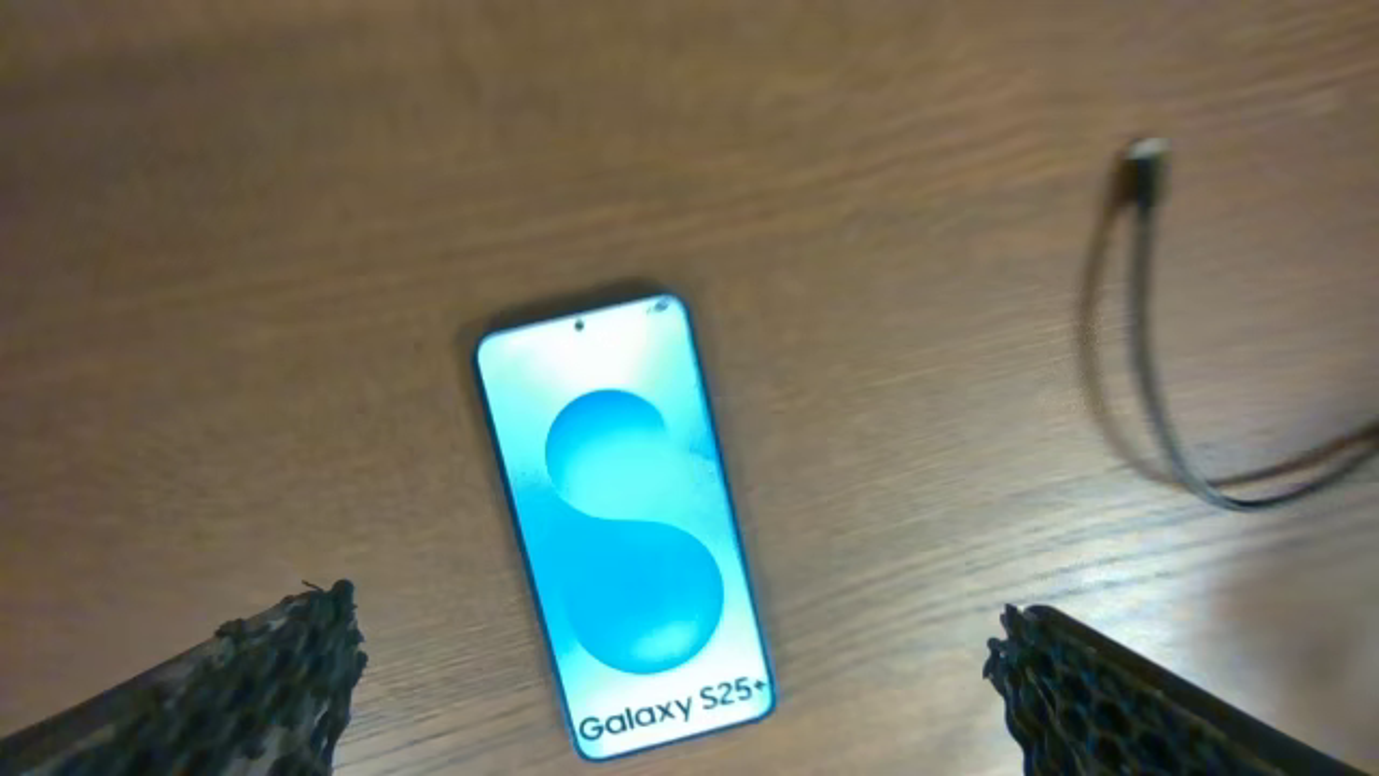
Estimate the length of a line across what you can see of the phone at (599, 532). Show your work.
Physical size ≈ 7.4 cm
Edge pixels: (522, 551), (729, 501)
Size in pixels = √((729 − 522)² + (551 − 501)²) = 213 px
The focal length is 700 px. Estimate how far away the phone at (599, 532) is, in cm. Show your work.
Distance from the camera = focal length × physical size / size in pixels = 700 × 7.4 / 213 = 24.3 cm
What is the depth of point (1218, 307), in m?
0.271
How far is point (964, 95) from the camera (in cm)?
25.5
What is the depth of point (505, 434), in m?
0.239
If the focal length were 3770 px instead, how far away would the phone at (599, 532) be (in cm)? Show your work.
Distance from the camera = focal length × physical size / size in pixels = 3770 × 7.4 / 213 = 131.0 cm
